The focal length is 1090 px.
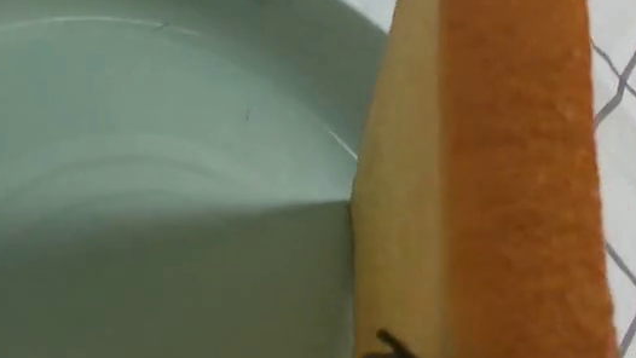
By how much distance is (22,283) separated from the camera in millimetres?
197

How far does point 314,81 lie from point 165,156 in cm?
4.3

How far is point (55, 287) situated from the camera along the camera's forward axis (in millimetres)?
201

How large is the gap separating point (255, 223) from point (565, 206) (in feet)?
0.442

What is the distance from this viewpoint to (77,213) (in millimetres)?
209

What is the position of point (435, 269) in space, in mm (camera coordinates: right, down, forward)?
(12, 9, 110)

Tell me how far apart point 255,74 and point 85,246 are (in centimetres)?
6.0

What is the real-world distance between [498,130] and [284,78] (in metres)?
0.142

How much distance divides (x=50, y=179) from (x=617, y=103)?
0.646 feet

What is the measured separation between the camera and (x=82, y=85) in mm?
220

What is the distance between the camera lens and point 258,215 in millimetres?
237

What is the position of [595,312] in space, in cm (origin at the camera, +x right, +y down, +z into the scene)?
(2.5, 1.2, 10.2)

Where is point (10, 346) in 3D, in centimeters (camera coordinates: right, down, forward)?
(-5.5, 3.0, 19.1)

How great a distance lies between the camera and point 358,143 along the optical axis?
0.252m

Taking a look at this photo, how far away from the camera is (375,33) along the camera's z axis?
254mm

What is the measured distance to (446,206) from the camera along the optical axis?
107 millimetres

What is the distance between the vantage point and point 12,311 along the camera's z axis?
0.194 metres
